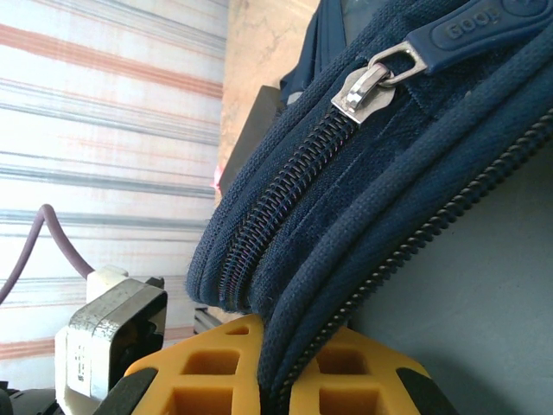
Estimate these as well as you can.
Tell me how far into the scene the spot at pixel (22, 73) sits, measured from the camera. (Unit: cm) 55.6 cm or so.
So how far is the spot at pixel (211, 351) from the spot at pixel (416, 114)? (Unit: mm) Estimated: 63 mm.
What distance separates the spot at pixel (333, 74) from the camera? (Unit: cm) Depth: 7.3 cm.
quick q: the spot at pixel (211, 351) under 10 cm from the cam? yes
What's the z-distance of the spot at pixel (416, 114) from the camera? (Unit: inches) Estimated at 2.5 in.
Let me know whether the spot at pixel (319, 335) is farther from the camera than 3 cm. yes
